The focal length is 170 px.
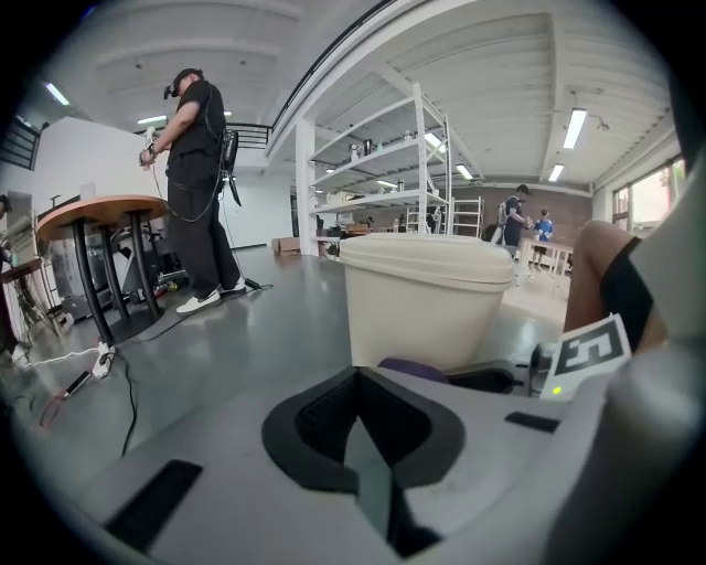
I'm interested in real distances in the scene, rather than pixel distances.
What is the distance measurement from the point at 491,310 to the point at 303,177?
9.487 ft

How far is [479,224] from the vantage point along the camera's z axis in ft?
14.995

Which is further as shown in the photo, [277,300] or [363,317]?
[277,300]

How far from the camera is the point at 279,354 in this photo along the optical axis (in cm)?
56.4

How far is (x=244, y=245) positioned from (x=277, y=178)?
2.531 metres

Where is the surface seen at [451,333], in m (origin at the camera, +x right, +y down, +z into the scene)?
(0.116, 0.059, 0.177)

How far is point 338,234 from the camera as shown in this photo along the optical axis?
2.200m

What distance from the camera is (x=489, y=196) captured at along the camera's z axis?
428.5 centimetres

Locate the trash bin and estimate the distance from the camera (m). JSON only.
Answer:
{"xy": [425, 304], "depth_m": 0.187}

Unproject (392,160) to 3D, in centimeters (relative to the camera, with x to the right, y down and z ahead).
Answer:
(38.6, -125.4, 143.1)

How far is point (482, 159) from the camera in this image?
317.8 cm

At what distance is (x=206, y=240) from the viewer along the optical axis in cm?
79.6

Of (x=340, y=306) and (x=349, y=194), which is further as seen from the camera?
(x=349, y=194)

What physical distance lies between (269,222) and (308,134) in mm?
3667

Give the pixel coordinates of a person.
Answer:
[200, 189]

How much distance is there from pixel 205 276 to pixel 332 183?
2139 millimetres

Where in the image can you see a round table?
(100,215)

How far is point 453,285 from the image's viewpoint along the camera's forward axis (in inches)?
6.07

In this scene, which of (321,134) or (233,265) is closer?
(233,265)

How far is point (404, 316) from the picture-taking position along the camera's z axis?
0.700ft
